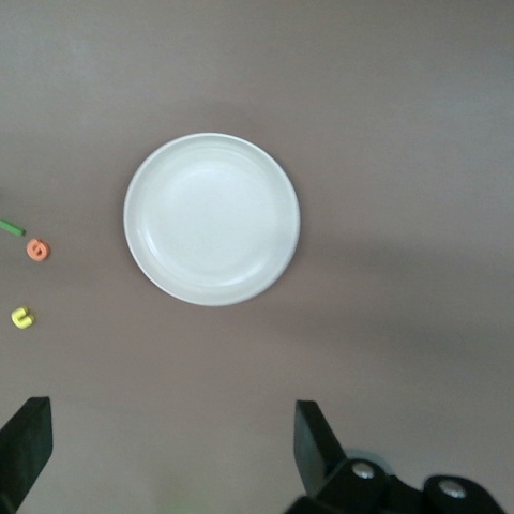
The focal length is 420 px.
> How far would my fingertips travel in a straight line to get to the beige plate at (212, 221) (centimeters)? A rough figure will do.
It's 34 centimeters.
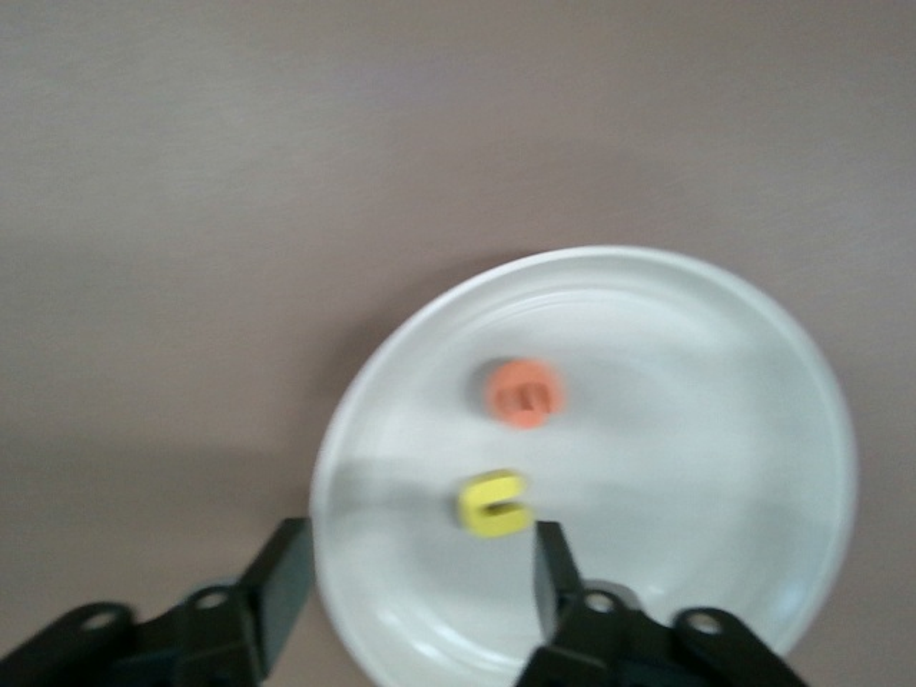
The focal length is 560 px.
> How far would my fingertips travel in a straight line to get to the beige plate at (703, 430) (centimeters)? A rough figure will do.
It's 12 centimeters.
